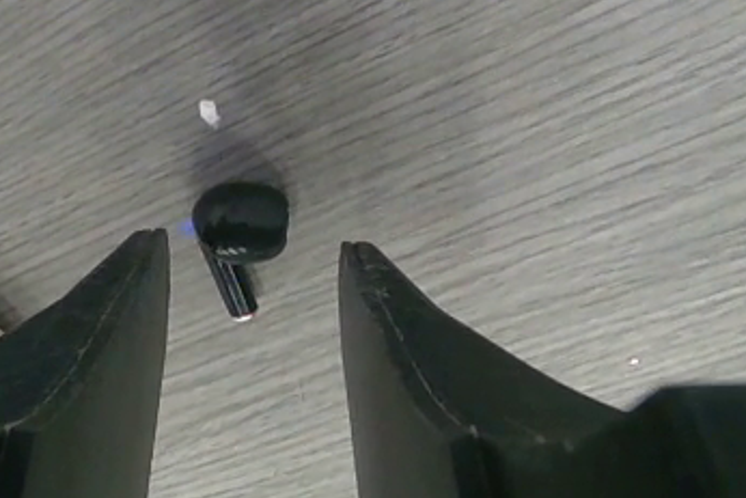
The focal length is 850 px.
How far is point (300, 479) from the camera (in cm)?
19.1
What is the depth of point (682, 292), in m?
0.155
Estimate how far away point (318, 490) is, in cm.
19.1
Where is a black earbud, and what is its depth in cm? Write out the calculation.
Pixel: (240, 223)
Endpoints: (201, 251), (281, 251)
Apparent span = 281 - 201 = 80 px
Real span ~ 1.5 cm
Distance = focal length * real span / apparent span = 850 * 1.5 / 80 = 15.9 cm
